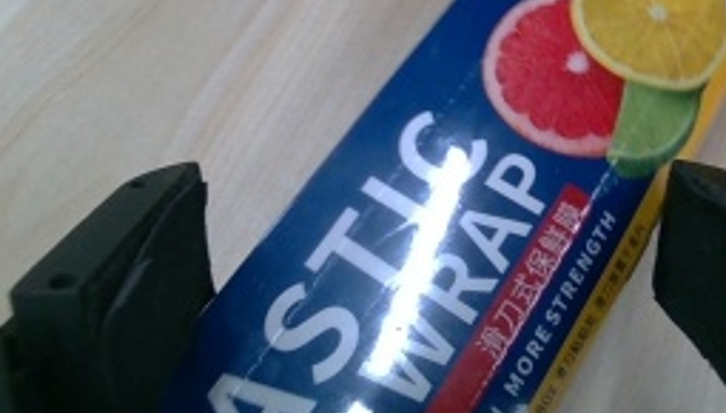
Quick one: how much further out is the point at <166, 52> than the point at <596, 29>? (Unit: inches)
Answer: I'd say 2.8 inches.
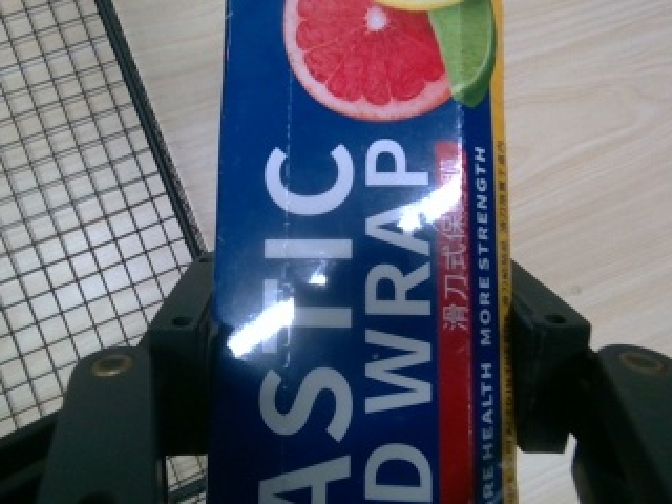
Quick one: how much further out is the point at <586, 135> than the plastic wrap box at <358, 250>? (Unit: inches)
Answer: I'd say 8.1 inches.
